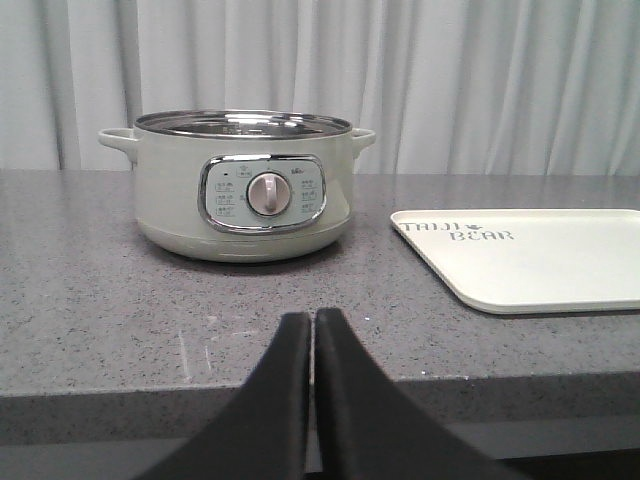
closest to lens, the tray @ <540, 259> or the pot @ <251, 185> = the pot
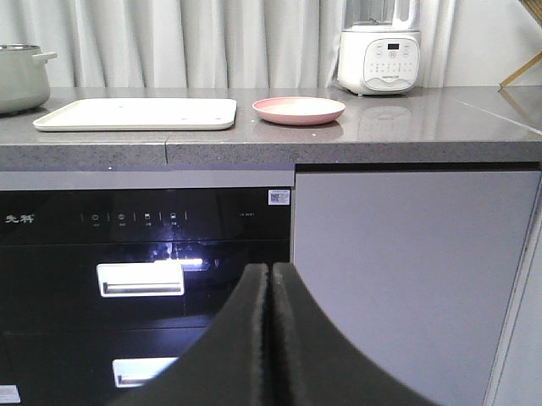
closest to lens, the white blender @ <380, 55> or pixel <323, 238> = pixel <323, 238>
